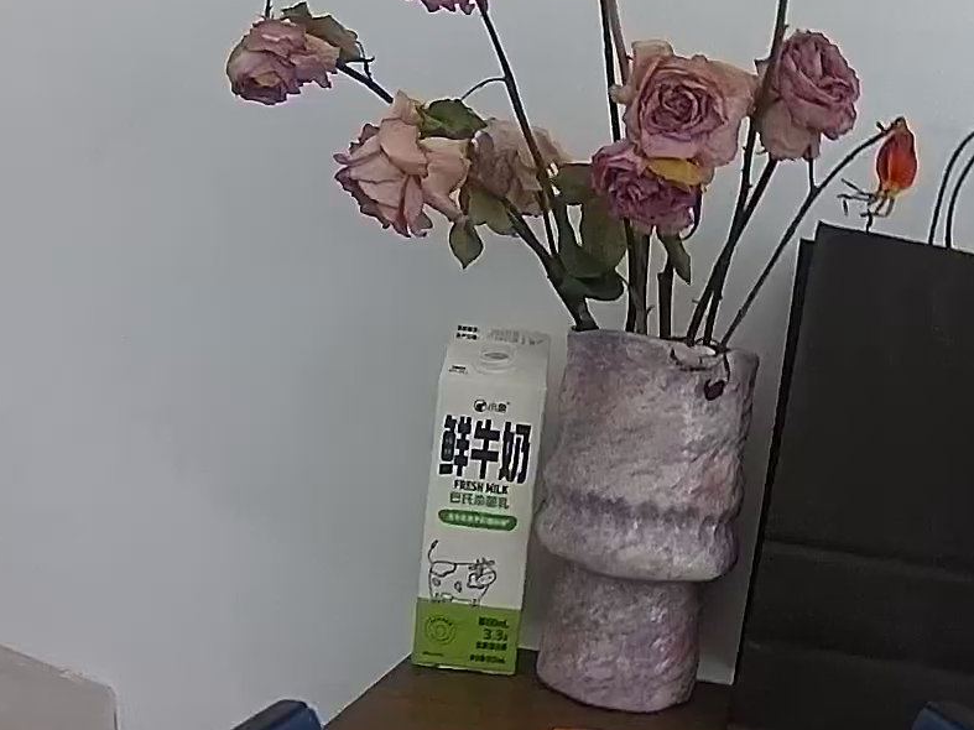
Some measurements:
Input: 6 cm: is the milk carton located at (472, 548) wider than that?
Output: yep
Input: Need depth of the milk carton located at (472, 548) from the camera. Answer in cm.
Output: Depth: 61.6 cm.
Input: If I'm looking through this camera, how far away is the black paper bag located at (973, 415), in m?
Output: That's 0.545 m.
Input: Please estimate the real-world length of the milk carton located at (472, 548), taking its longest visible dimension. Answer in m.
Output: Roughly 0.236 m at its longest.
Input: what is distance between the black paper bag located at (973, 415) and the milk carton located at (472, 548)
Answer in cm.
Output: I get 33.8 cm.
